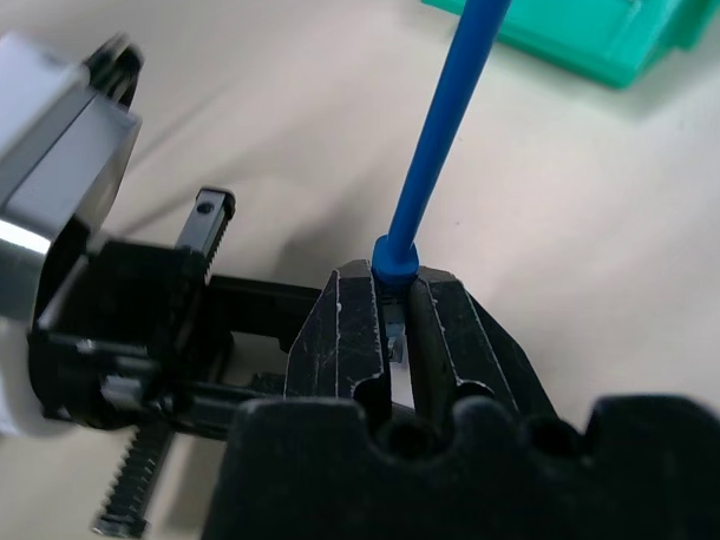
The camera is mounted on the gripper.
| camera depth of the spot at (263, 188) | 215 millimetres |
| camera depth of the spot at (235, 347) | 177 millimetres |
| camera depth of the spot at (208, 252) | 154 millimetres |
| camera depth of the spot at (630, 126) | 204 millimetres |
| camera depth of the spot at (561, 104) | 219 millimetres |
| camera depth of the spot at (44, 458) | 161 millimetres |
